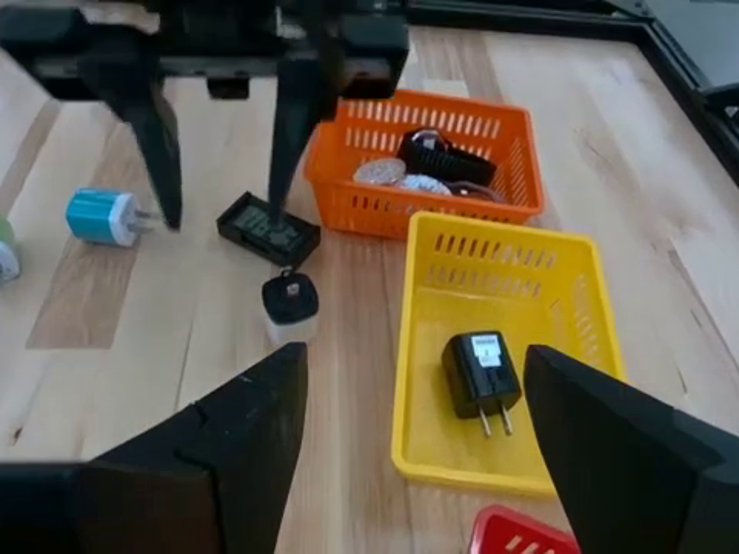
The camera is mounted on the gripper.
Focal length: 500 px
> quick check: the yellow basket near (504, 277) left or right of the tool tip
right
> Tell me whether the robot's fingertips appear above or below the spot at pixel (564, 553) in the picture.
above
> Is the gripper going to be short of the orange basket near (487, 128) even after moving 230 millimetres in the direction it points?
yes
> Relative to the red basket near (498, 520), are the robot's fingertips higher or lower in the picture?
higher
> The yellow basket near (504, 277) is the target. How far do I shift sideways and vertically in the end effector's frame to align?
right: 76 millimetres, down: 58 millimetres
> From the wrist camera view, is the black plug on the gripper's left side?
no
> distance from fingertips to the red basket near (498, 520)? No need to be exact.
approx. 127 millimetres
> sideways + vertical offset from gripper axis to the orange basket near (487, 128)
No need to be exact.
right: 78 millimetres, up: 29 millimetres
